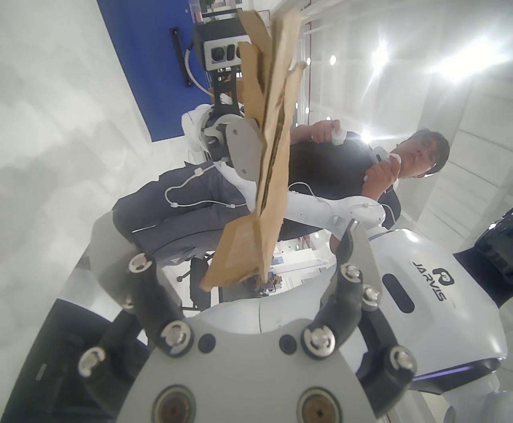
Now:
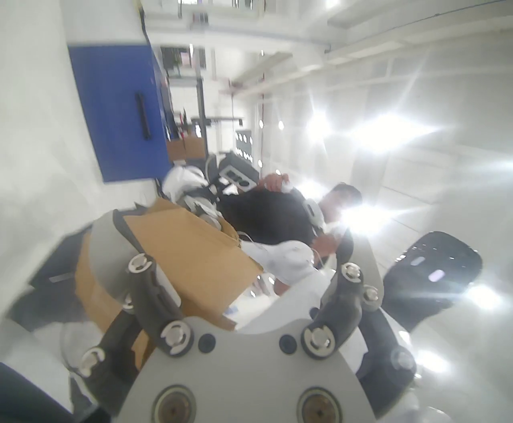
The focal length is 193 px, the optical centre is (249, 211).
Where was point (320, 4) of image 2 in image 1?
out of view
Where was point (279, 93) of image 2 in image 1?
[330, 19]
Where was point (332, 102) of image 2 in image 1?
[399, 24]
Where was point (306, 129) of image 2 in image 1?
[365, 62]
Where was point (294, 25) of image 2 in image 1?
out of view
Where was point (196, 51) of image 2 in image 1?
out of view
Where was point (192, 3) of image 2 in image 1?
out of view
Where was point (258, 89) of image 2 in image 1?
[304, 16]
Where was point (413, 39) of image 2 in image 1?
out of view
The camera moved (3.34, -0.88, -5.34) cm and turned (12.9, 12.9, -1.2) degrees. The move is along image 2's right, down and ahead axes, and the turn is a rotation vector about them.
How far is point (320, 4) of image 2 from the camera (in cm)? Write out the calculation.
Match in image 1: out of view, so can't triangulate
Estimated depth: about 383.6 cm
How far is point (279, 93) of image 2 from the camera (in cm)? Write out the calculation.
Match in image 1: (330, 19)
Lens distortion: too large to triangulate
Estimated depth: about 650.4 cm
